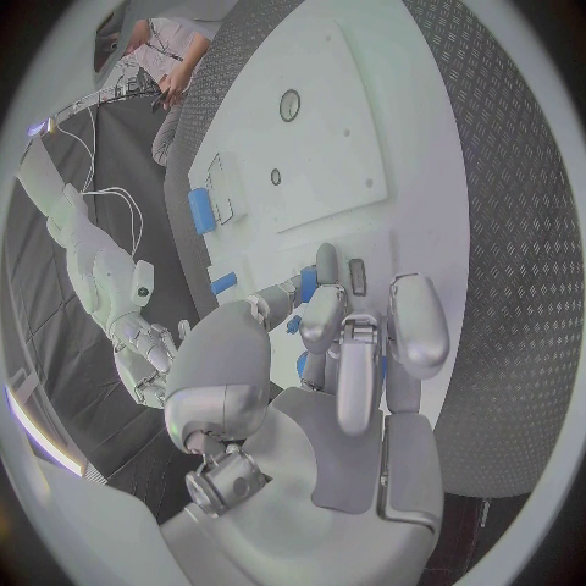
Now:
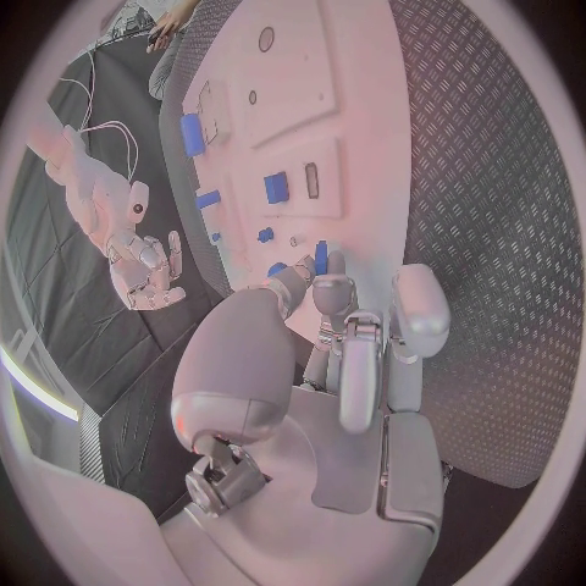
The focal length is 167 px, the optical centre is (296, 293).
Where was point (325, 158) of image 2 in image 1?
[374, 253]
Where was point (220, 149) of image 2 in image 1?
[235, 230]
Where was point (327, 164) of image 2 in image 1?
[377, 260]
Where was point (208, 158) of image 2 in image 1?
[220, 237]
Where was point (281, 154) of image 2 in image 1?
[316, 245]
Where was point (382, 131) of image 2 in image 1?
[437, 221]
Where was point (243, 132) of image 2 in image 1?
[264, 214]
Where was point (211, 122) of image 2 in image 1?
[225, 202]
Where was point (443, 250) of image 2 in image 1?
[491, 328]
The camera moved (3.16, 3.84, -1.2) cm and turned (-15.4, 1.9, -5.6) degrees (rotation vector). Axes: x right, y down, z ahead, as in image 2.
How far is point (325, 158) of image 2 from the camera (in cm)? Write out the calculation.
Match in image 1: (374, 253)
Lens distortion: too large to triangulate
Estimated depth ≈ 11.1 cm
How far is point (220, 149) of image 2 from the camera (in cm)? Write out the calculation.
Match in image 1: (235, 230)
Lens distortion: too large to triangulate
Estimated depth ≈ 20.0 cm
